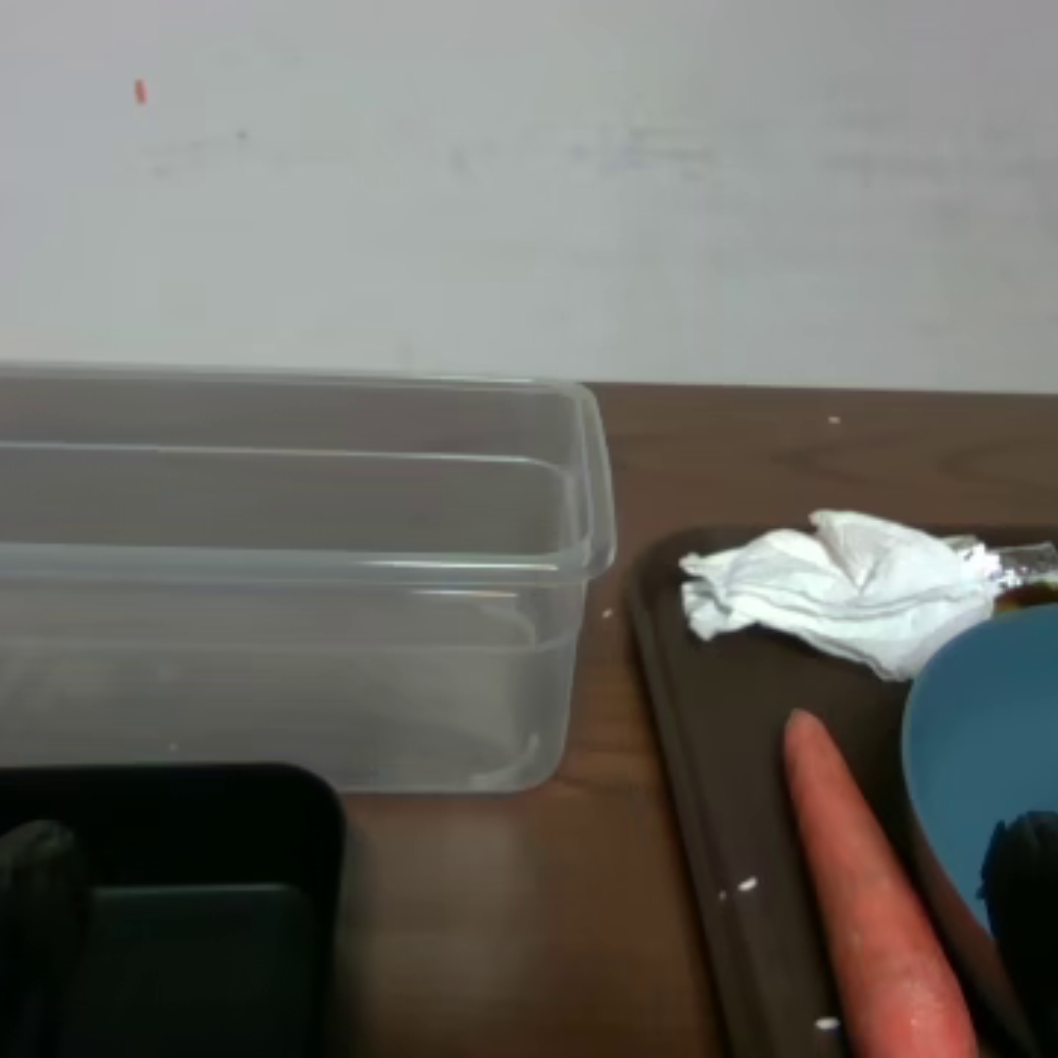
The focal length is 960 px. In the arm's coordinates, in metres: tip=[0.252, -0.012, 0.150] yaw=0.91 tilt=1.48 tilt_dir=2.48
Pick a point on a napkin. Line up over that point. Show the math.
Napkin: at (836, 583)
Going straight down, the gripper lands: below the picture
Gap right in the picture ~ 0.126 m
Gap up in the picture ~ 0.253 m
Picture right, in the arm's axes = (cos(yaw), sin(yaw)) = (cos(0.91), sin(0.91)) = (0.614, 0.790)
Picture up, in the arm's axes = (-sin(yaw), cos(yaw)) = (-0.790, 0.614)
Move = gap right * picture right + gap up * picture up = 0.126 * (0.614, 0.790) + 0.253 * (-0.790, 0.614) = (-0.123, 0.255) m
New position = tip + move = (0.252, -0.012) + (-0.123, 0.255) = (0.129, 0.243) m
Distance to move = sqrt((-0.123)**2 + 0.255**2) = 0.283 m
Lined up already (within 0.02 m)? 0.283 >= 0.02, so no
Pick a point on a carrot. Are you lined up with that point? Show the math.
Carrot: at (886, 894)
Going straight down, the gripper lands: below the picture
Gap right in the picture ~ 0.101 m
Gap up in the picture ~ 0.103 m
Picture right, in the arm's axes = (cos(yaw), sin(yaw)) = (cos(0.91), sin(0.91)) = (0.614, 0.790)
Picture up, in the arm's axes = (-sin(yaw), cos(yaw)) = (-0.790, 0.614)
Move = gap right * picture right + gap up * picture up = 0.101 * (0.614, 0.790) + 0.103 * (-0.790, 0.614) = (-0.019, 0.143) m
New position = tip + move = (0.252, -0.012) + (-0.019, 0.143) = (0.233, 0.131) m
Distance to move = sqrt((-0.019)**2 + 0.143**2) = 0.144 m
Lined up (within 0.02 m)? 0.144 >= 0.02, so no
